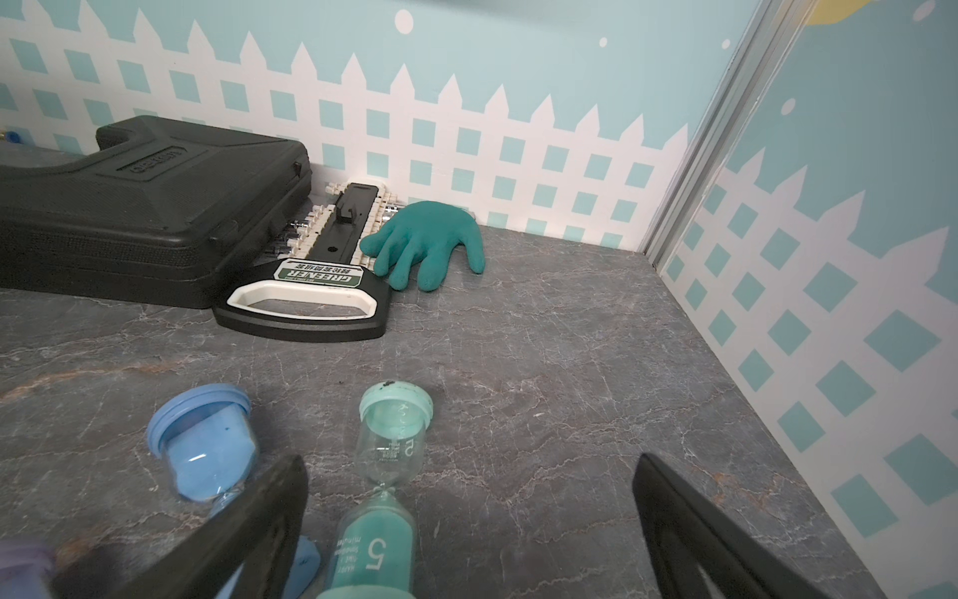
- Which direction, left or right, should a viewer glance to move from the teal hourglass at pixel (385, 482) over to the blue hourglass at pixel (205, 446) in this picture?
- Left
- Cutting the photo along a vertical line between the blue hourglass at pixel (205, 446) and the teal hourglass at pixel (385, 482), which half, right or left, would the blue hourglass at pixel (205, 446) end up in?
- Left
